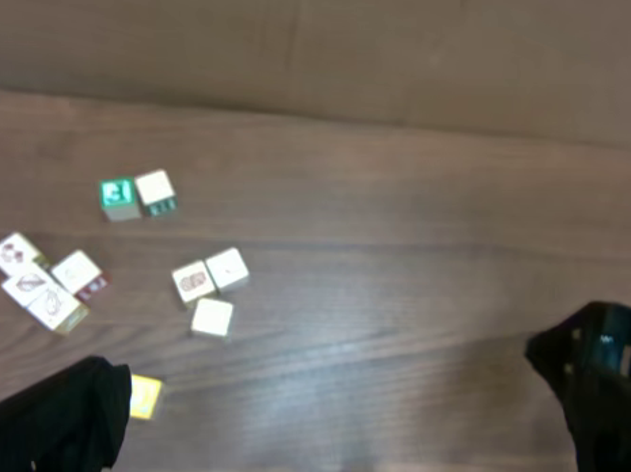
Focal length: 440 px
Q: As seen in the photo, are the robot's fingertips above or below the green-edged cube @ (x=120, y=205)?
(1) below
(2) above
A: (1) below
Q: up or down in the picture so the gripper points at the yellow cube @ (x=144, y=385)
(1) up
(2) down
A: (2) down
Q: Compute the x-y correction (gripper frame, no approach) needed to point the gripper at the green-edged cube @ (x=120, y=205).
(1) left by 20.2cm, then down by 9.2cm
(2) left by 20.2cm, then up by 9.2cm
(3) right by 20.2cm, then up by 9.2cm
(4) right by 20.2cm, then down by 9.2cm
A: (1) left by 20.2cm, then down by 9.2cm
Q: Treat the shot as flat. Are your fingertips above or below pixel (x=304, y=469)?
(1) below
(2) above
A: (2) above
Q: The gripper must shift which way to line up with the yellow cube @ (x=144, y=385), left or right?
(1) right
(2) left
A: (2) left
